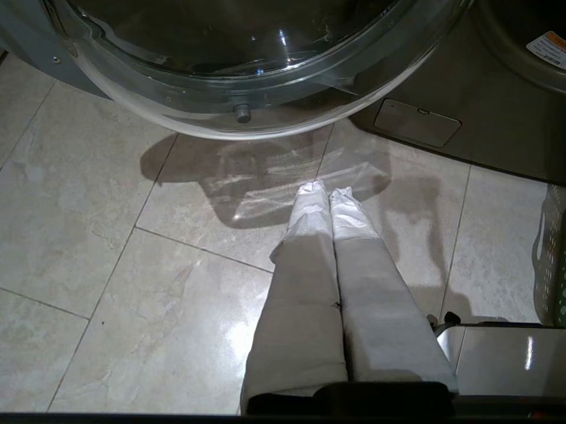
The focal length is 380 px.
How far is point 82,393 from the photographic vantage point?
0.752 metres

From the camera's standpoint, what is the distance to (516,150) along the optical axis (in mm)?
800

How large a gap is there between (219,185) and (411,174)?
45.3cm

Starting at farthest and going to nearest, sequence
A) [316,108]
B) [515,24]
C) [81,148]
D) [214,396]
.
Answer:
1. [81,148]
2. [214,396]
3. [515,24]
4. [316,108]

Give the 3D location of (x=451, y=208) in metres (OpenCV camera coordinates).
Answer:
(0.387, -0.008, 0.868)

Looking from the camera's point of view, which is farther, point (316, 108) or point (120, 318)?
point (120, 318)

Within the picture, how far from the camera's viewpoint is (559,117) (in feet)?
2.216

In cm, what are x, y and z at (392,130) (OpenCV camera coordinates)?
(25.2, -18.7, 87.3)

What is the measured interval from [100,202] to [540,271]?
995 mm

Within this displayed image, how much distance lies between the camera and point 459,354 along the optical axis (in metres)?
0.527

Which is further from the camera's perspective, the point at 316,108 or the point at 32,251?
the point at 32,251

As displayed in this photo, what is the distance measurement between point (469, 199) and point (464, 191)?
22 millimetres

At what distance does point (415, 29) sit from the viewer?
0.355 metres

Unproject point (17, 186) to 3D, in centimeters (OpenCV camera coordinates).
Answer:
(-61.3, -5.8, 88.7)

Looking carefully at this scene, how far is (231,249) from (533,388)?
59.0cm

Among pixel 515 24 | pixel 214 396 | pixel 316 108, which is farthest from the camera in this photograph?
pixel 214 396

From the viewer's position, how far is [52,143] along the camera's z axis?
3.021 ft

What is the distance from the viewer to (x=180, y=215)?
865 millimetres

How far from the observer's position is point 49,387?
0.756 meters

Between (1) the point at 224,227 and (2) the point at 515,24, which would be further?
(1) the point at 224,227

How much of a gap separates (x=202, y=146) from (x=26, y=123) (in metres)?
0.436

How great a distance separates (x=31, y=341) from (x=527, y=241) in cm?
108.8

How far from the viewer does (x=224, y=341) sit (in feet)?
2.567
